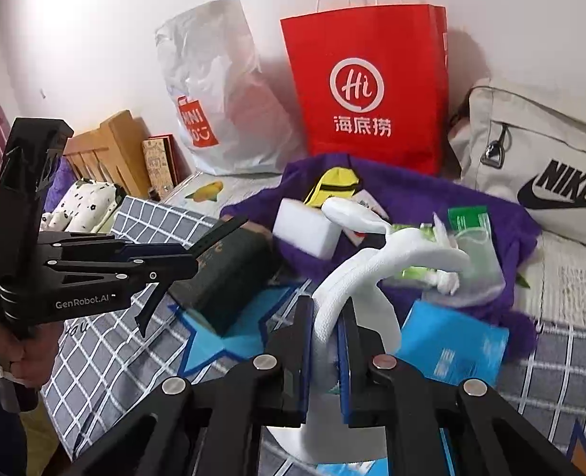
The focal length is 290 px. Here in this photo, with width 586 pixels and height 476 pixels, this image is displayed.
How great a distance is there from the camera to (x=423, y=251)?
0.390 ft

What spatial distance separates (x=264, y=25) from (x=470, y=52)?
399 millimetres

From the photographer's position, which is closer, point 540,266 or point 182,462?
point 182,462

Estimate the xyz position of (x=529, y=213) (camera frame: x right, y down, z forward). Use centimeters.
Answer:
(30.6, -3.0, 29.0)

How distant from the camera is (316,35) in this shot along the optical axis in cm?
35.0

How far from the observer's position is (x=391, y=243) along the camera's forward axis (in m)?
0.121

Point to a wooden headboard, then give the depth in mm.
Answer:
(112, 143), 858 mm

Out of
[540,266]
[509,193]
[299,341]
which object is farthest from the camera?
[509,193]

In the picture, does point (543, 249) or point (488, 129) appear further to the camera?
point (488, 129)

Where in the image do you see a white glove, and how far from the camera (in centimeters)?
(365,267), 11.2 centimeters

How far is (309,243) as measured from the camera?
32.9 centimetres

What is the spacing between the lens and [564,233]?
10.62 inches

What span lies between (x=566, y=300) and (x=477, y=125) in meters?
0.263

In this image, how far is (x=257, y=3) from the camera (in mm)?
453

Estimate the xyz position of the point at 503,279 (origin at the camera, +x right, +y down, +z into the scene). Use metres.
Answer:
(0.203, 0.042, 0.230)

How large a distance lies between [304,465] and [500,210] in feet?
1.196

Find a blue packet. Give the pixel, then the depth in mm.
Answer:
(456, 343), 182 mm

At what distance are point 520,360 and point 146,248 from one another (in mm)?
341

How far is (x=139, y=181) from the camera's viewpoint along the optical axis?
95.0 centimetres

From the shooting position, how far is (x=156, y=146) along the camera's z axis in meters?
0.871
